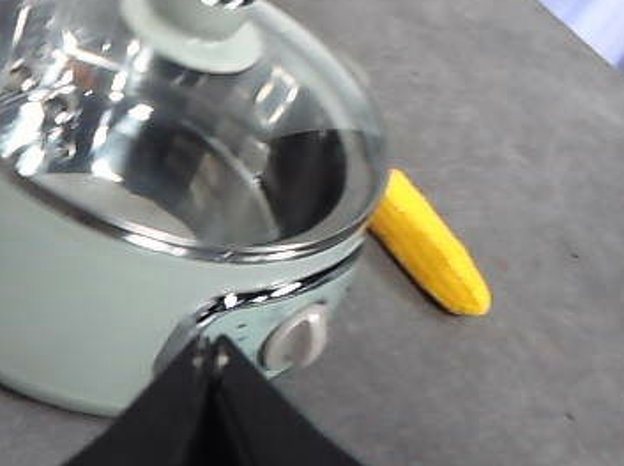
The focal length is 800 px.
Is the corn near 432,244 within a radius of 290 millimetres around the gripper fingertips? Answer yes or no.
no
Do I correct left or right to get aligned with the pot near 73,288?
left
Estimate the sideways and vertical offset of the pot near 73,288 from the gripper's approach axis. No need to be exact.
5 centimetres left / 7 centimetres down
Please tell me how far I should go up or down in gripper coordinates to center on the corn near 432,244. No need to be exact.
15 centimetres down
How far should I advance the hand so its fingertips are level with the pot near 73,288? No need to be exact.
roughly 17 centimetres
